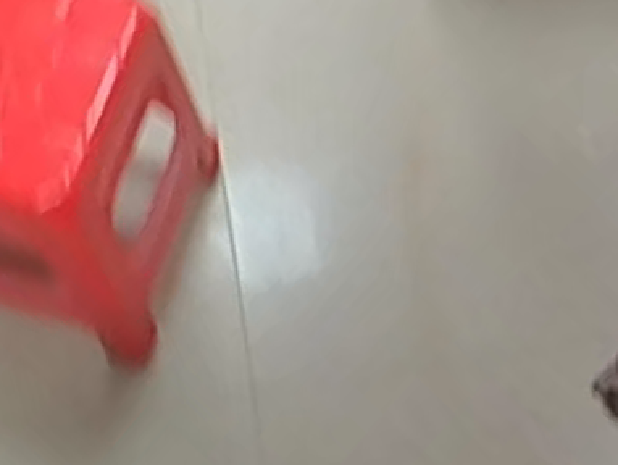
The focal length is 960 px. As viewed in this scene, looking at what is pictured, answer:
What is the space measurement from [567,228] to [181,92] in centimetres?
71.7

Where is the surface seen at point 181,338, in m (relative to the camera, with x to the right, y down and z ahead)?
(-0.187, 0.154, 1.424)

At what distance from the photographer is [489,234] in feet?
5.284

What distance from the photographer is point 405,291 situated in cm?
158.7

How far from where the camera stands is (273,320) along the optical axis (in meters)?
1.518

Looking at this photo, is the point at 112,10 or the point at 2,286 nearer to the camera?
the point at 112,10

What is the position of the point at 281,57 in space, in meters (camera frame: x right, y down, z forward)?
(-0.047, -0.300, 1.638)

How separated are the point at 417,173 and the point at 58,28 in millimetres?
768

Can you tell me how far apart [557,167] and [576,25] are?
0.245 metres

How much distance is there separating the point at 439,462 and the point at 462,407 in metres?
0.097

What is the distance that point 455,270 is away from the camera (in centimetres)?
159.7

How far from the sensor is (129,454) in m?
1.409

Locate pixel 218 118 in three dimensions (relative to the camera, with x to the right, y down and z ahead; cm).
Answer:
(-14.9, -18.8, 158.1)

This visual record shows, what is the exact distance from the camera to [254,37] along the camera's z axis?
64.50 inches

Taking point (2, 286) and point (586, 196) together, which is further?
point (586, 196)

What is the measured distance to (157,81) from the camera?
1107 mm

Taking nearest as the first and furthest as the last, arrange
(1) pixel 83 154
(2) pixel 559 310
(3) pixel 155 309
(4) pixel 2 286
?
(1) pixel 83 154, (4) pixel 2 286, (3) pixel 155 309, (2) pixel 559 310

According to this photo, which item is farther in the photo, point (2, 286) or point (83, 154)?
point (2, 286)

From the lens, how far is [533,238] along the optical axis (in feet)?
5.258

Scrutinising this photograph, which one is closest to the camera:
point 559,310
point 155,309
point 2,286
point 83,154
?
point 83,154

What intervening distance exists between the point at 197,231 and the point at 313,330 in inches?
9.52

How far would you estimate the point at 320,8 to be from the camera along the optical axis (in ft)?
5.433

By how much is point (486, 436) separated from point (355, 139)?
0.525 meters
